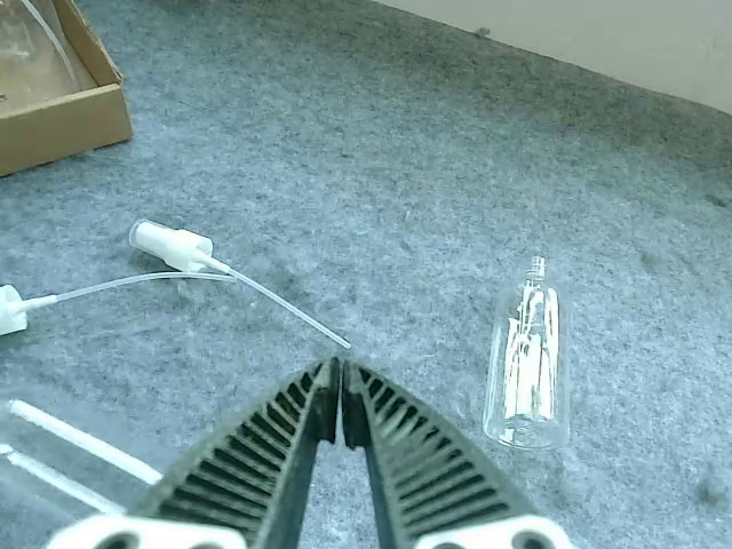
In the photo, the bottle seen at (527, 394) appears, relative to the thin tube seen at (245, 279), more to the right.
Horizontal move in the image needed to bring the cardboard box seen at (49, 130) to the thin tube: right.
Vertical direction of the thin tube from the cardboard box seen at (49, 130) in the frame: down
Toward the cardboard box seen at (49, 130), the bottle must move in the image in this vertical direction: up.
